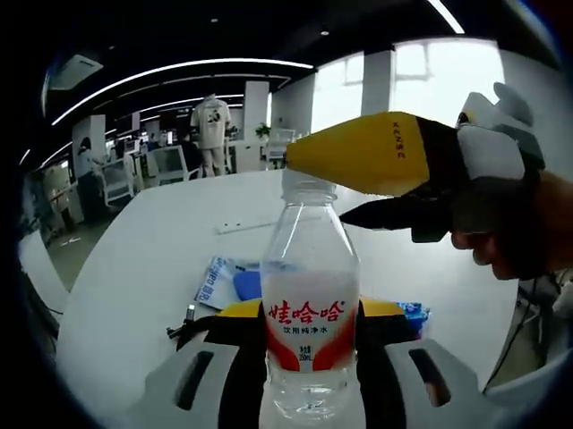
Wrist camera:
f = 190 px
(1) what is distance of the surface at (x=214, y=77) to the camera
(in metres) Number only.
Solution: 3.482
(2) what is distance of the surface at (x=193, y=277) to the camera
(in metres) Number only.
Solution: 0.294
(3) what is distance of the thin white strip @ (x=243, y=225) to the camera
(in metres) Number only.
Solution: 0.474
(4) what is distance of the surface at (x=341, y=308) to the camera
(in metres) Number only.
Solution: 0.081
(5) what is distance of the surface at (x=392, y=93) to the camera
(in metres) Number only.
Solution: 2.120
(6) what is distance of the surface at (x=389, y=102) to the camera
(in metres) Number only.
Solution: 2.207
